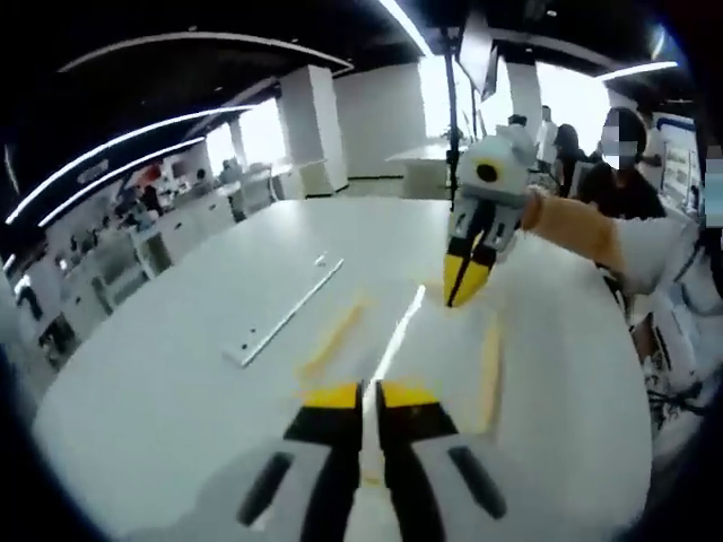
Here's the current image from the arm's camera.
[request] How far is the power strip @ (x=282, y=308) from the surface at (x=432, y=313), in centimetres? Answer in a sentence.
[reply] Taking depth into account, the power strip @ (x=282, y=308) and the surface at (x=432, y=313) are 24.2 cm apart.
[request] How far is the white table @ (x=170, y=340) from the box @ (x=395, y=340), in centimetres? Answer in a sentence.
[reply] Taking depth into account, the white table @ (x=170, y=340) and the box @ (x=395, y=340) are 41.8 cm apart.
[request] How far is the surface at (x=372, y=226) from the surface at (x=445, y=208), in centimetres? Answer in a sentence.
[reply] Taking depth into account, the surface at (x=372, y=226) and the surface at (x=445, y=208) are 26.2 cm apart.
[request] How far is the surface at (x=217, y=374) from the surface at (x=214, y=105), in centimetres? Answer in a sentence.
[reply] Taking depth into account, the surface at (x=217, y=374) and the surface at (x=214, y=105) are 627.4 cm apart.
